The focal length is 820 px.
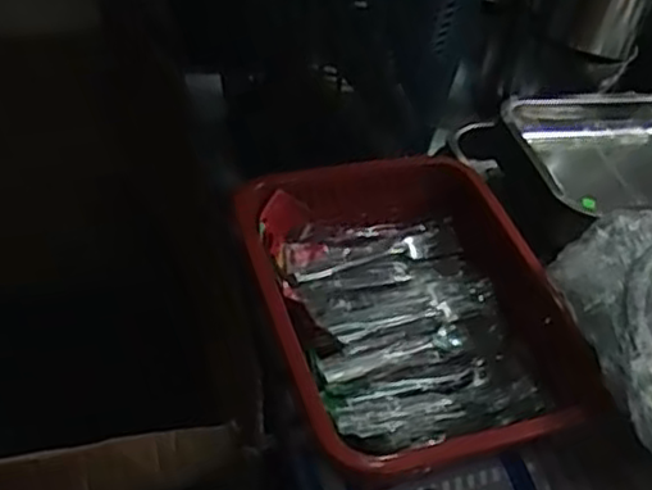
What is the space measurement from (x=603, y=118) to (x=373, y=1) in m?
0.329

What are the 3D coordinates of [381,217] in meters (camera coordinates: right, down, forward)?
(0.059, -0.028, 0.847)

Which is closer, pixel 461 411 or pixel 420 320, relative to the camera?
pixel 461 411

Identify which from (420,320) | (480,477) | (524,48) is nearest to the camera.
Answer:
(480,477)

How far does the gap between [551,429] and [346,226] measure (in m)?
0.320

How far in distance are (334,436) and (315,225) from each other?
0.285 metres

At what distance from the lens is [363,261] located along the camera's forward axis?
32.27 inches

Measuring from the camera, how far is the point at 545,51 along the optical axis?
105.6cm

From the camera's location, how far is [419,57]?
78.1 centimetres

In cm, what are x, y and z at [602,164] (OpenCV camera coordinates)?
(32.8, -9.5, 94.8)

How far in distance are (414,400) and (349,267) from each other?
0.174m

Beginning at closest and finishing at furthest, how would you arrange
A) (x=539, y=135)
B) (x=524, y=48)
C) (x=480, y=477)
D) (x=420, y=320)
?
(x=480, y=477)
(x=420, y=320)
(x=539, y=135)
(x=524, y=48)

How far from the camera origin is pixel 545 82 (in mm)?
1085

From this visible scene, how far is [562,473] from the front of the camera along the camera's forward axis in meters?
0.673

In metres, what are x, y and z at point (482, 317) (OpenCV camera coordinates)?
(0.147, 0.068, 0.752)

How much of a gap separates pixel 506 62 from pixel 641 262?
0.471 m

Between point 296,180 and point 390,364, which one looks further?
point 296,180

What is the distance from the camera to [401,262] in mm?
821

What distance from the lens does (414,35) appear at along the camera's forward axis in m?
0.753

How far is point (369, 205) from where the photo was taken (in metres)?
0.836

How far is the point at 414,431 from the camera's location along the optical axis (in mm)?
666

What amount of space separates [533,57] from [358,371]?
1.817 feet
